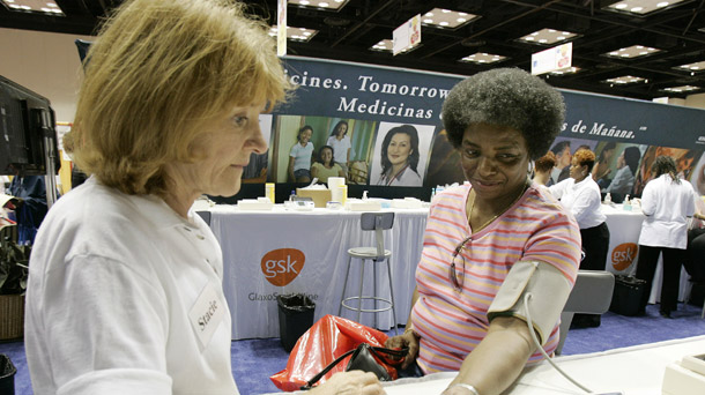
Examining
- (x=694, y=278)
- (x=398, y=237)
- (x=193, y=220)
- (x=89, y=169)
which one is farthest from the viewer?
(x=694, y=278)

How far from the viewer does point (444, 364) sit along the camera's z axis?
1.32 m

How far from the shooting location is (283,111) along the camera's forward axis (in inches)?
182

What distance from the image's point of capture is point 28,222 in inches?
180

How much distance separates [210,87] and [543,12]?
29.1 ft

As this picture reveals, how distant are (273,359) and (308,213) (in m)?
1.30

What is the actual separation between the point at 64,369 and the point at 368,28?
8.94 meters

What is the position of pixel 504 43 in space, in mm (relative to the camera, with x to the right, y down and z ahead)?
(3277, -3327, 9414)

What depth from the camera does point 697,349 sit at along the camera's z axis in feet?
4.42

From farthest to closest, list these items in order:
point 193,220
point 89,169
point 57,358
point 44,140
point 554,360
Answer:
point 44,140 → point 554,360 → point 193,220 → point 89,169 → point 57,358

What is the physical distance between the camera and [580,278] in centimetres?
168

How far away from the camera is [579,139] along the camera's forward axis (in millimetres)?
6137

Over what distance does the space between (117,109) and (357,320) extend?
3643 millimetres

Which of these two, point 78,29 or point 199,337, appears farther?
point 78,29

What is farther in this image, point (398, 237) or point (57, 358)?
point (398, 237)

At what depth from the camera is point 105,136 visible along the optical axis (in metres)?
0.66

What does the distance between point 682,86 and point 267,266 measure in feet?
48.2

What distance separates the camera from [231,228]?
12.6 feet

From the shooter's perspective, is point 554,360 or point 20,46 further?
point 20,46

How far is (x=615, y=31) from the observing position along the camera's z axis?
27.7 feet

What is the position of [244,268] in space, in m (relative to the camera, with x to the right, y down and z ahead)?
(-0.97, 0.64, 3.90)

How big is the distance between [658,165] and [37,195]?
692 cm

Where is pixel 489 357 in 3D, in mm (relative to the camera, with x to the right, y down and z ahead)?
(331, 387, 1055)
